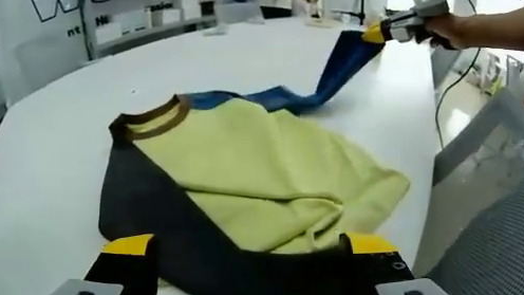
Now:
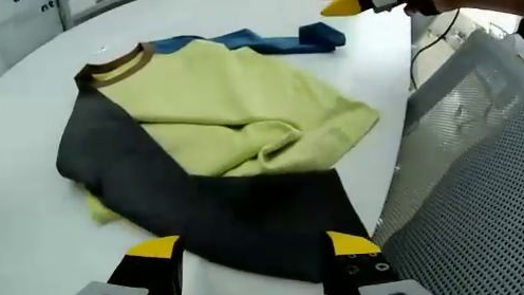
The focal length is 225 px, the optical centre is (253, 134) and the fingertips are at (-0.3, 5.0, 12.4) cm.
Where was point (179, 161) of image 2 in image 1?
[228, 234]
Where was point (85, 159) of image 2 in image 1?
[130, 223]
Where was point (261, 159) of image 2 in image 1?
[310, 238]
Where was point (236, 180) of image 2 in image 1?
[285, 256]
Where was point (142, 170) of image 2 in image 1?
[190, 240]
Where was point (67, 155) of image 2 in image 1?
[110, 218]
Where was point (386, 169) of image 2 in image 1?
[415, 234]
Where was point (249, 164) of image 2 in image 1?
[298, 241]
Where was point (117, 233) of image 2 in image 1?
out of view
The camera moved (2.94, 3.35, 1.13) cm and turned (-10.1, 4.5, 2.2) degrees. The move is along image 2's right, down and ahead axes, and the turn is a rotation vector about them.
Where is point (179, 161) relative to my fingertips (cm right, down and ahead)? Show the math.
Match in image 1: (228, 234)
Lens distortion: small
With the camera's turn undone = (228, 234) rotated by (10.1, -4.5, -2.2) degrees = (215, 191)
Disparity in x = 215 - 179 = 36 px
Pixels from centre = 215 - 253 = -38 px
Depth = (focal length * move right - pixels from centre * move ahead) / disparity = (225 * 2.94 - (-38) * 1.13) / 36 = (661.5 - (-42.94)) / 36 = 704.44 / 36 = 19.6 cm
Right of the camera ≈ -6.8 cm
Down from the camera ≈ 2.4 cm
Offset = (right, down, depth) - fingertips = (-6.8, 2.4, 19.6) - (-0.3, 5.0, 12.4) = (-6.5, -2.6, 7.2) cm
Would the fingertips close on that exact spot? no
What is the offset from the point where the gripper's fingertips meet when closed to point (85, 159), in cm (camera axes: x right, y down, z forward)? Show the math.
Match in image 1: (130, 223)
Lens distortion: too large to triangulate
Depth by eye ≈ 16.2 cm
Right of the camera ≈ -15.4 cm
Down from the camera ≈ 2.2 cm
Offset = (right, down, depth) - fingertips = (-15.4, 2.2, 16.2) - (-0.3, 5.0, 12.4) = (-15.1, -2.8, 3.8) cm
Would the fingertips close on that exact spot? no
